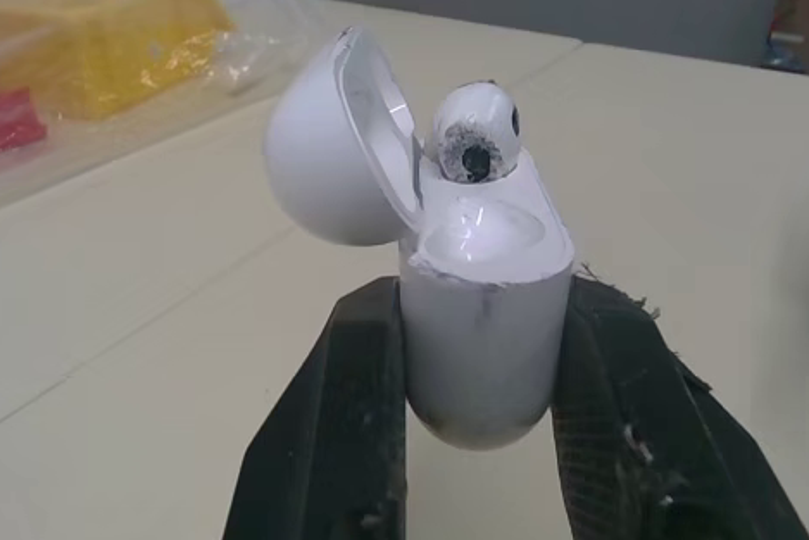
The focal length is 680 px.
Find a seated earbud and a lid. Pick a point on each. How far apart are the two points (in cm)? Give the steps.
Seated earbud: pixel (478, 147), depth ≈ 8.1 cm
Lid: pixel (340, 135), depth ≈ 7.1 cm
Offset across the image ≈ 1.5 cm
Depth offset = 8.1 - 7.1 = 1.0 cm
Total distance = sqrt(offset across the image^2 + depth offset^2) = sqrt(1.5^2 + 1.0^2) = 1.8 cm
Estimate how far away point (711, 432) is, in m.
0.06
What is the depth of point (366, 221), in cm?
7.5
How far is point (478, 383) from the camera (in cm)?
7.6
